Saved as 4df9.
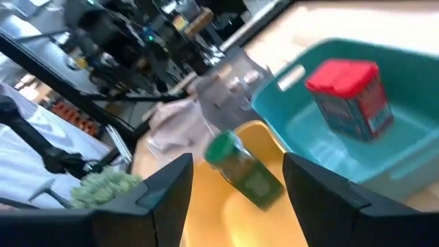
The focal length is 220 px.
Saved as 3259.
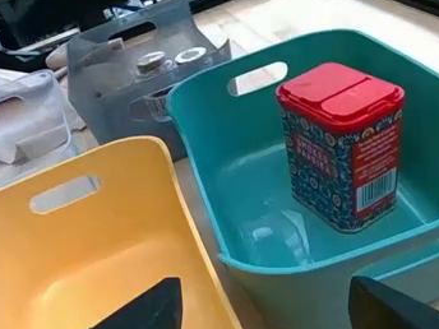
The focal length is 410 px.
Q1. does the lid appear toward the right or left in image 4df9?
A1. Right

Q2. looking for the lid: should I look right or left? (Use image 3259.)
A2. Right

